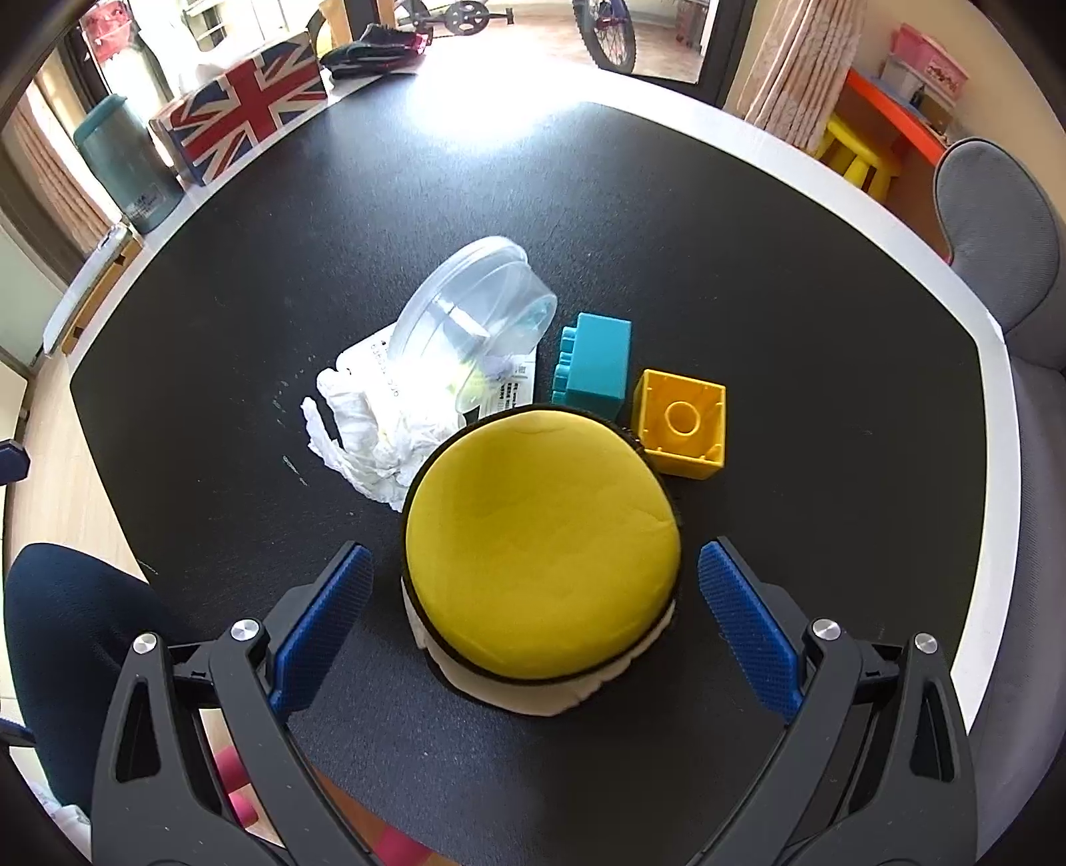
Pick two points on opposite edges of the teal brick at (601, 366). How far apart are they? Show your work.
Physical size: about 2.4 cm
Endpoints: (558, 358), (628, 372)
Size in the image = sqrt((628 - 558)^2 + (372 - 358)^2) = 71 px
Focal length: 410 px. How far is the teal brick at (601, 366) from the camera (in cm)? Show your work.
Depth = focal length * physical size / size in the image = 410 * 2.4 / 71 = 13.9 cm
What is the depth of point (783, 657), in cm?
6.2
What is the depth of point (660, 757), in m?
0.112
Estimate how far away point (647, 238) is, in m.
0.195
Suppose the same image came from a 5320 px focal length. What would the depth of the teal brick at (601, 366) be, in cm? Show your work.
Depth = focal length * physical size / size in the image = 5320 * 2.4 / 71 = 179.8 cm
